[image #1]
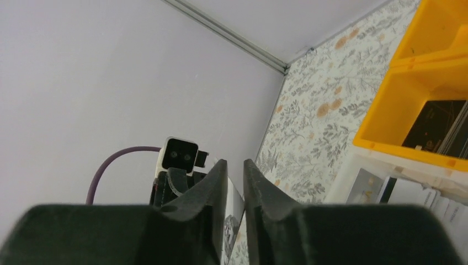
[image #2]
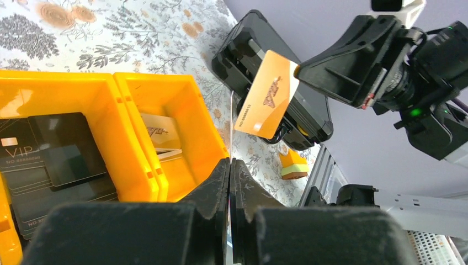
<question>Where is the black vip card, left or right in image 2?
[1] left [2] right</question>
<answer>1</answer>
